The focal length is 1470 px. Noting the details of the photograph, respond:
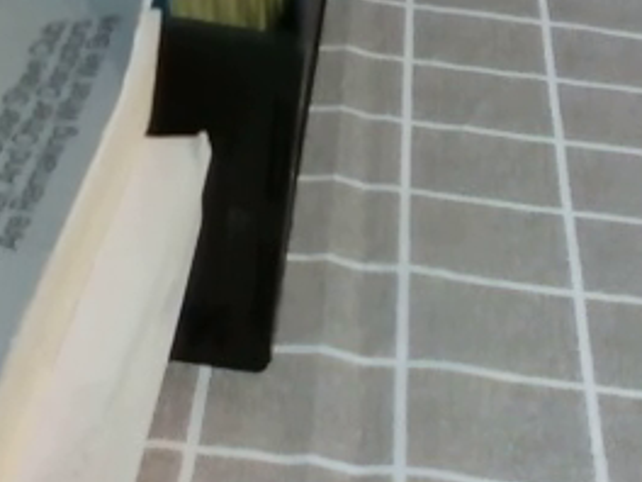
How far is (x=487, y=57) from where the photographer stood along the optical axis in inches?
20.16

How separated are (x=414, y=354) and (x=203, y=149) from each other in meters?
0.10

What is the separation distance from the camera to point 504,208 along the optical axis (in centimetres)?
44.0

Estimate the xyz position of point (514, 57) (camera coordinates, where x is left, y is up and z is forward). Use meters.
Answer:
(-0.067, 0.063, 0.514)

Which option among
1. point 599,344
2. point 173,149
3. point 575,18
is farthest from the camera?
point 575,18

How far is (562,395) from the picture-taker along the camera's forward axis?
374 mm

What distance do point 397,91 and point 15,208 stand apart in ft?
0.85

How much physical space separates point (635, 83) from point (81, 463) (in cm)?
32.8

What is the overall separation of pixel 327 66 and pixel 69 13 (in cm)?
20.7

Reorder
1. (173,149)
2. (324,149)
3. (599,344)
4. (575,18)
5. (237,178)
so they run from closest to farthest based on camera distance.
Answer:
(173,149) → (237,178) → (599,344) → (324,149) → (575,18)

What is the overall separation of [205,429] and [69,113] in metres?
0.11

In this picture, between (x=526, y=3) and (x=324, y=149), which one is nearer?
(x=324, y=149)

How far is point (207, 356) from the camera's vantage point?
0.36 meters

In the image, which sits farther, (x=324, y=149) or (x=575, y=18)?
(x=575, y=18)

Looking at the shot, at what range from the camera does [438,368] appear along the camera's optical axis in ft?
1.23

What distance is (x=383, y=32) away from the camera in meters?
0.52

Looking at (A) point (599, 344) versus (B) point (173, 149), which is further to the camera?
(A) point (599, 344)

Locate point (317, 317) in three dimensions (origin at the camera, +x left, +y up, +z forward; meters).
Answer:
(0.001, -0.020, 0.386)

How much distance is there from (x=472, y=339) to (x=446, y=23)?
17.5 cm

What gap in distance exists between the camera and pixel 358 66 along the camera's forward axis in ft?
1.63

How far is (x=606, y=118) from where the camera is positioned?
1.604 ft

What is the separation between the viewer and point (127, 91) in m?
0.28

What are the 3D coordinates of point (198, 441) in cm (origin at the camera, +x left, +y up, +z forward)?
(2.9, -4.7, 34.3)
